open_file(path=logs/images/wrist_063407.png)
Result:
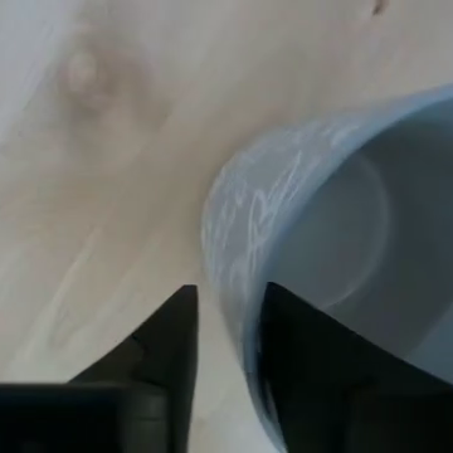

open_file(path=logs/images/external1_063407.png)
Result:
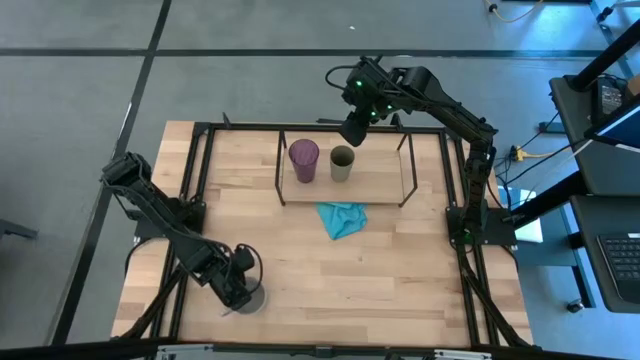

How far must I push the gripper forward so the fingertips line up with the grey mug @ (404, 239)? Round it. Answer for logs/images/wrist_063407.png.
6 cm

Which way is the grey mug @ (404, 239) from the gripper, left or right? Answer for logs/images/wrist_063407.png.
Right

